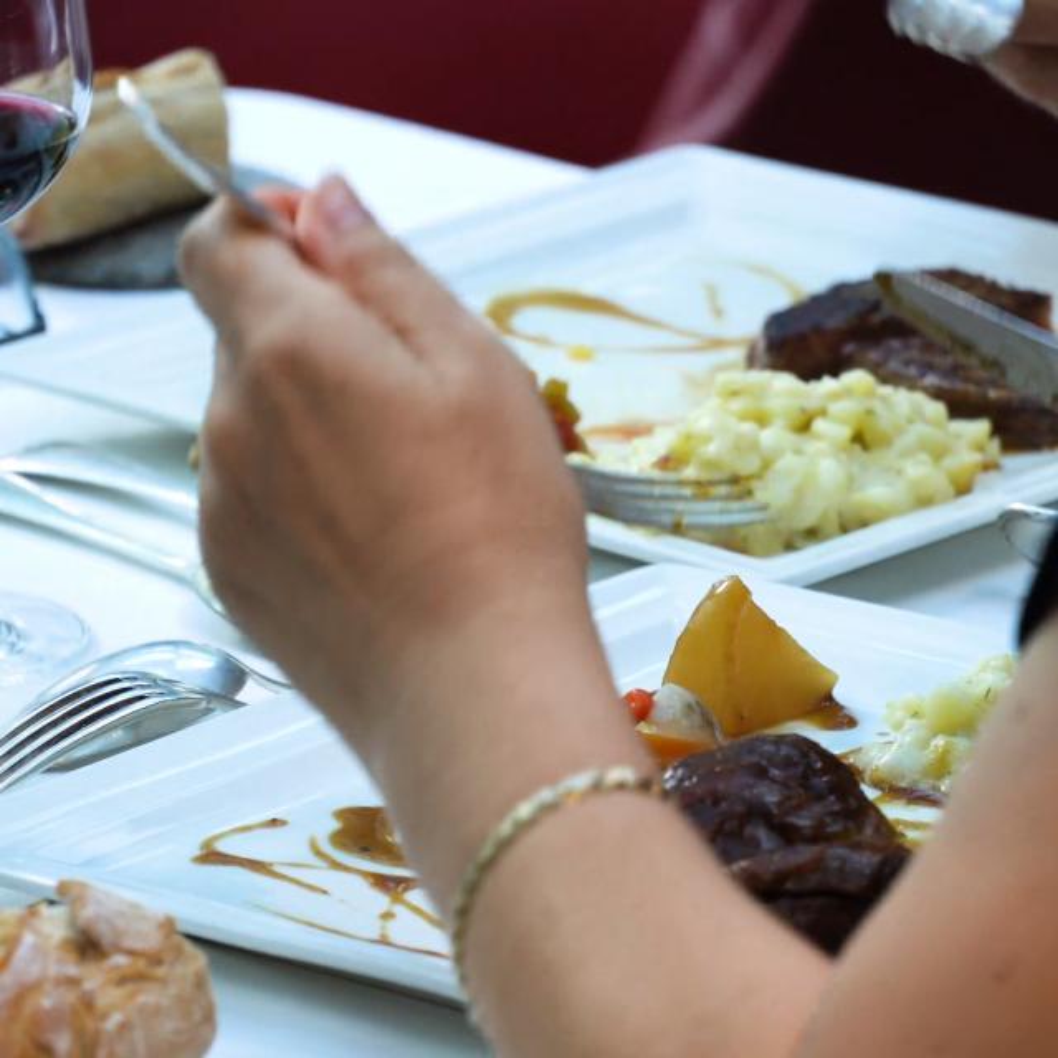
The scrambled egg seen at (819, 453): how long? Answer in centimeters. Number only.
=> 13
